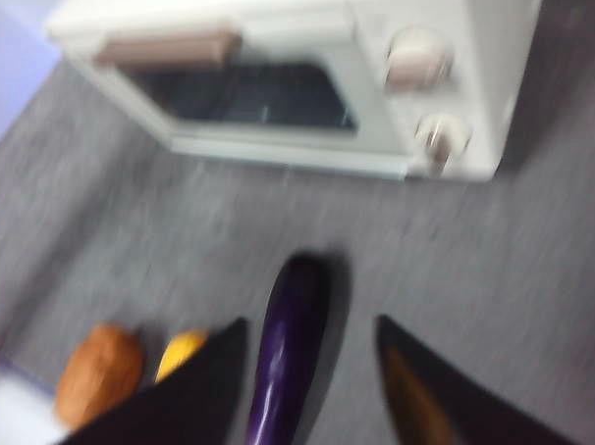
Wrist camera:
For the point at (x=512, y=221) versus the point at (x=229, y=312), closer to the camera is the point at (x=512, y=221).
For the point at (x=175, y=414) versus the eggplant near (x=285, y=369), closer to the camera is the point at (x=175, y=414).
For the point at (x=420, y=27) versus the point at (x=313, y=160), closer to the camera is the point at (x=420, y=27).
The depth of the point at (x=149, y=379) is 41.9 centimeters.
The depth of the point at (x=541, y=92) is 38.2 centimeters.
